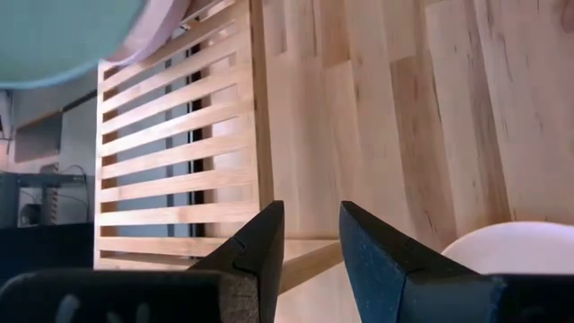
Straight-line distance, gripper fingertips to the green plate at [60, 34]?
0.294 meters away.

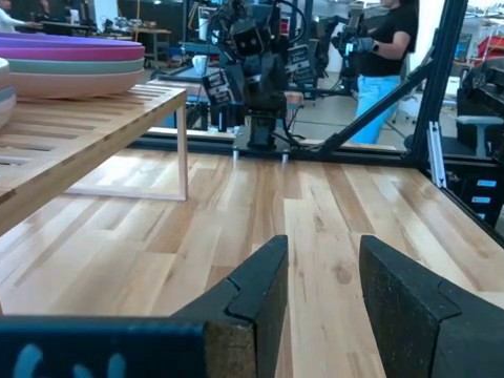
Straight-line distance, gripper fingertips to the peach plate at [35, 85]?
0.335 meters away.

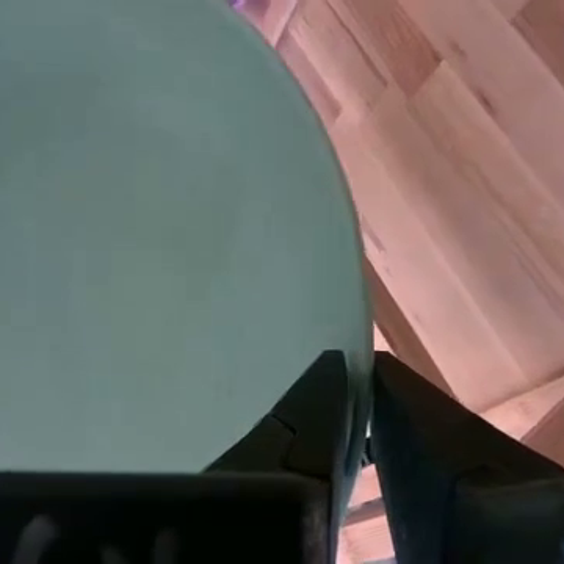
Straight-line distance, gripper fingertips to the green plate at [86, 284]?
0.092 meters away.

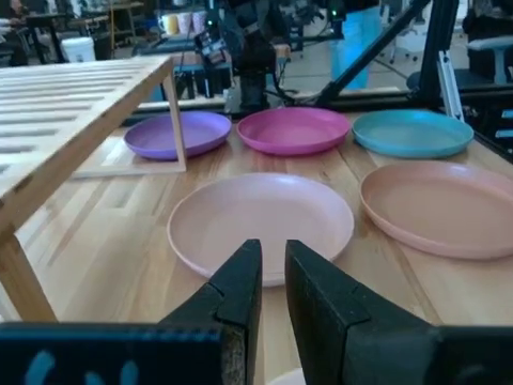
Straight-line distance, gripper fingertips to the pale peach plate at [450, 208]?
0.372 meters away.

